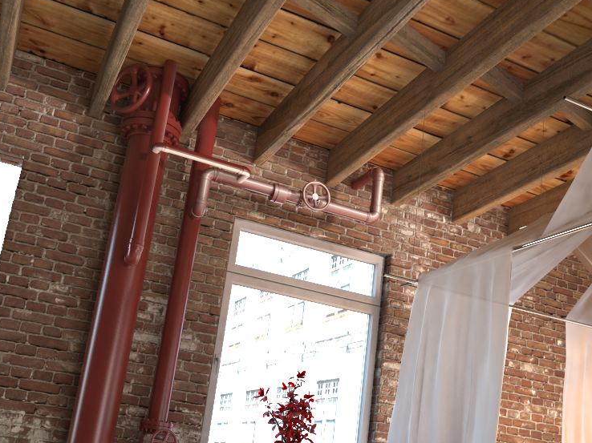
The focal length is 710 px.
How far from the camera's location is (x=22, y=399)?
4.10 meters

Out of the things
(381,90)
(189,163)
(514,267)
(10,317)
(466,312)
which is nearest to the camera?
(466,312)

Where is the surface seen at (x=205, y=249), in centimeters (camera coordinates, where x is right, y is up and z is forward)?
(-61, -19, 482)

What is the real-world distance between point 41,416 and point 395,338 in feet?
8.35

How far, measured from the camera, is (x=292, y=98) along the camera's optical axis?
4686 millimetres

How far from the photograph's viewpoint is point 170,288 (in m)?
4.44

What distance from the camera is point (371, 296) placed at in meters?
5.36

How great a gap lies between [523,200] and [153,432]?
3574 mm

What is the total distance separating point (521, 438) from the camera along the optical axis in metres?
5.52

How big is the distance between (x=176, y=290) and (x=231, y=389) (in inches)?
33.0

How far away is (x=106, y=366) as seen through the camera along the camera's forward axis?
159 inches

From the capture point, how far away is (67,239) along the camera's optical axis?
176 inches

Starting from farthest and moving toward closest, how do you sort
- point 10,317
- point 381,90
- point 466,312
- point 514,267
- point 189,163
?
point 189,163
point 381,90
point 10,317
point 514,267
point 466,312

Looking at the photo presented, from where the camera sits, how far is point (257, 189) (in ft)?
15.4

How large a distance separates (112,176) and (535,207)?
334cm

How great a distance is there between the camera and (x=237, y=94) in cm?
485

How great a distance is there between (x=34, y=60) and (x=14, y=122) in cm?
45

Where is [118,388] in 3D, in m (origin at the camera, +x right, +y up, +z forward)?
(-1.03, -0.97, 4.07)

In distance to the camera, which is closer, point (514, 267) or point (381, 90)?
point (514, 267)

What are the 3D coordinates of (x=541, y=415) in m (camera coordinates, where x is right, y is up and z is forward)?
(2.02, -1.59, 5.68)

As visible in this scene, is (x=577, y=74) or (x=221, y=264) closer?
(x=577, y=74)

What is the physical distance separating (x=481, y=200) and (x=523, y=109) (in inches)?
49.5

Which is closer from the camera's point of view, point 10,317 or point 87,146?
point 10,317
